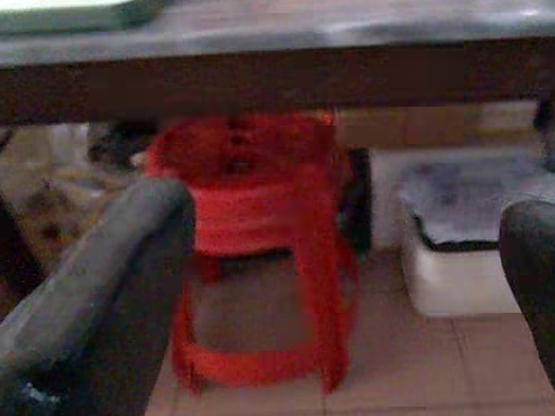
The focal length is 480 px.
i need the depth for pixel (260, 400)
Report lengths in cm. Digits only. 92.2
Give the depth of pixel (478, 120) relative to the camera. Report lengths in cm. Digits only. 96.9
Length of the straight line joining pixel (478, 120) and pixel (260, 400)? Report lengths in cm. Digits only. 71.5
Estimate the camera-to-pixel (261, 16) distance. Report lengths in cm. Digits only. 43.6
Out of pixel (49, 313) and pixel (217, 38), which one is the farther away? pixel (217, 38)
